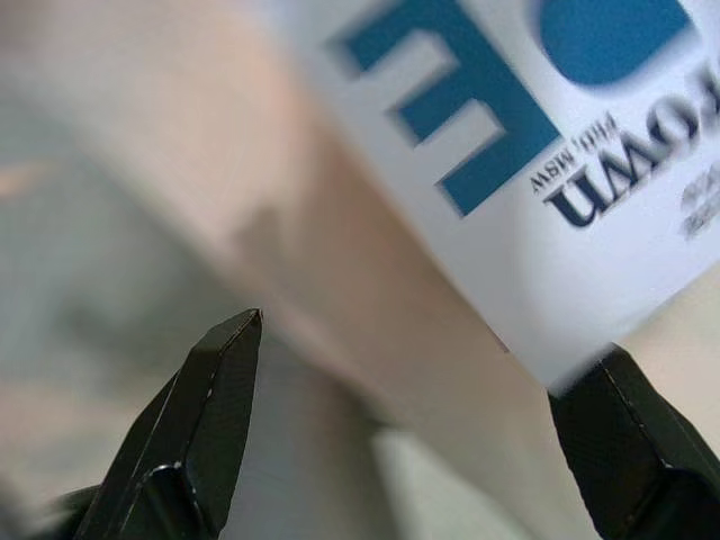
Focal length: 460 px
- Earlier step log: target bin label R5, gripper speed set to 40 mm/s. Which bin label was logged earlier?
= R5
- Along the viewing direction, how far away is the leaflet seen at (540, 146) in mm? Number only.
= 67
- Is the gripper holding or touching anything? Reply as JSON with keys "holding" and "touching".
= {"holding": null, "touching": "white printed card or sheet, its corner appears to meet the right finger"}
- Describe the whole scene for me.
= Close-up wrist view with two black gripper fingers at the bottom edge. A white printed card or sheet with blue shapes and dark text sits at the upper right, its corner by the right finger. The background is blurry, with beige and grey-green areas.
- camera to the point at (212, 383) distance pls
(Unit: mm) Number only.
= 78
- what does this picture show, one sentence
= A white printed card or sheet with blue graphics next to a black two-finger gripper, against a blurred beige and grey background.
